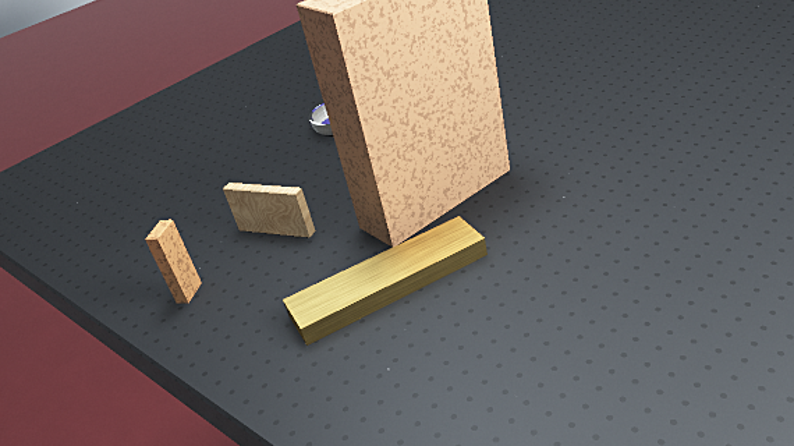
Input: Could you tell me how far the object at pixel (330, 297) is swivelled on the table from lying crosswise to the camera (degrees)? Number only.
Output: 27
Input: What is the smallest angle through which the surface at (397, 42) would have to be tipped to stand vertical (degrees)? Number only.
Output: 0
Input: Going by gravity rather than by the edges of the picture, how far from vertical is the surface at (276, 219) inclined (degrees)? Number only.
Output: 0
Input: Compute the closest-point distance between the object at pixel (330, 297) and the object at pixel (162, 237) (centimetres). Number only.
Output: 8
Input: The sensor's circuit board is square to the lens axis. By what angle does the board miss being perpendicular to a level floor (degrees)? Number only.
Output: 34
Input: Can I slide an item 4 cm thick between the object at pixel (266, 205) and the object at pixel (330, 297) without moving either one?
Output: yes
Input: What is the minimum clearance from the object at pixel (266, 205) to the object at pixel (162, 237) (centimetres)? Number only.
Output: 6
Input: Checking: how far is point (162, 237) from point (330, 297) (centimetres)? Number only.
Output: 12
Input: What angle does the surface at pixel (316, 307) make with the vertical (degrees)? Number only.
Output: 90
